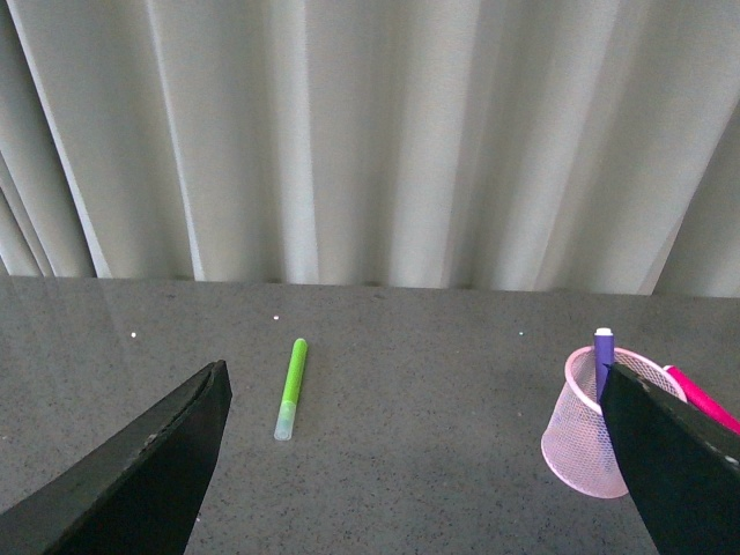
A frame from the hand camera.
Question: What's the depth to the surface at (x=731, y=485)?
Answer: The depth is 6.8 cm.

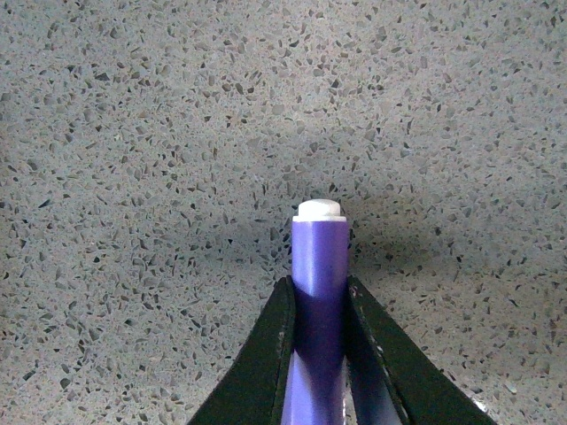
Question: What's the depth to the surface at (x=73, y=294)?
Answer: The depth is 10.9 cm.

